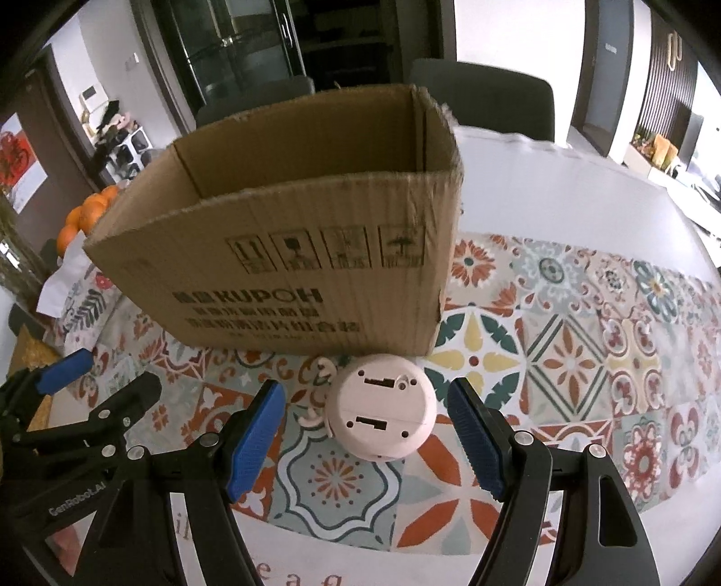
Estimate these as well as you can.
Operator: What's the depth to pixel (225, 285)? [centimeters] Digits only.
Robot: 13.5
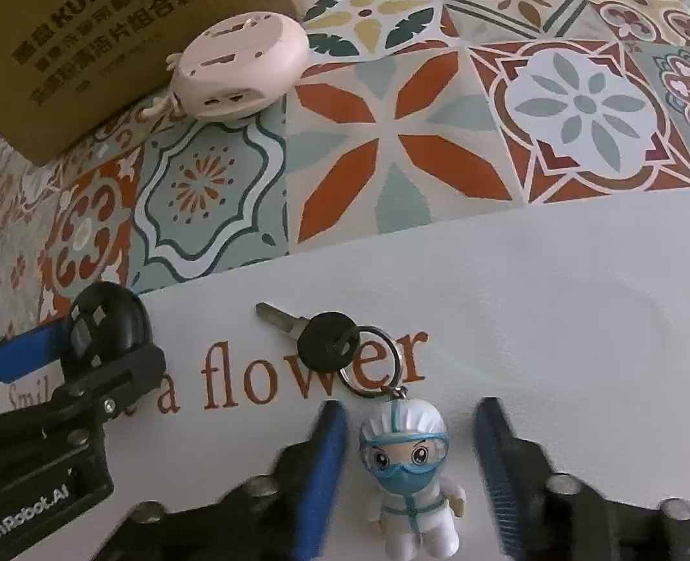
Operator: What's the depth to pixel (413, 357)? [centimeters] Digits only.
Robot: 13.0
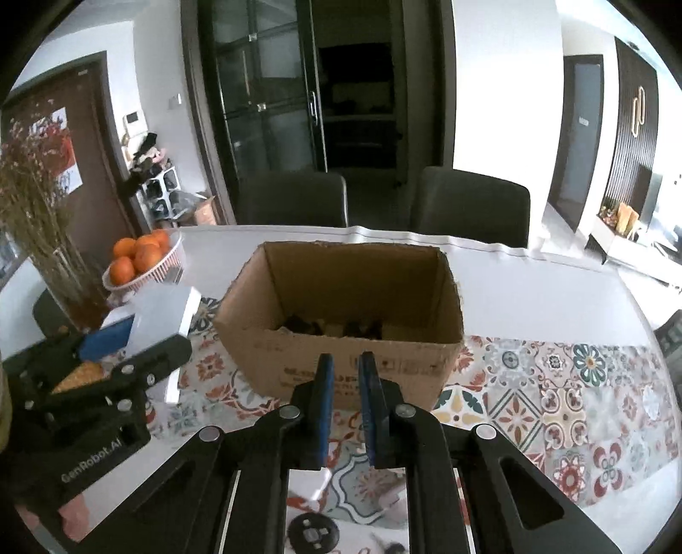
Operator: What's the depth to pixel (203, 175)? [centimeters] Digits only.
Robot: 153.4
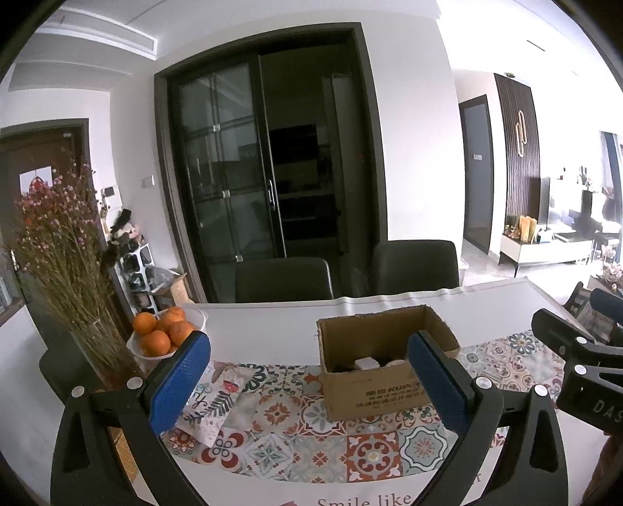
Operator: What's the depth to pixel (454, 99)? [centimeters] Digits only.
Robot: 110.5
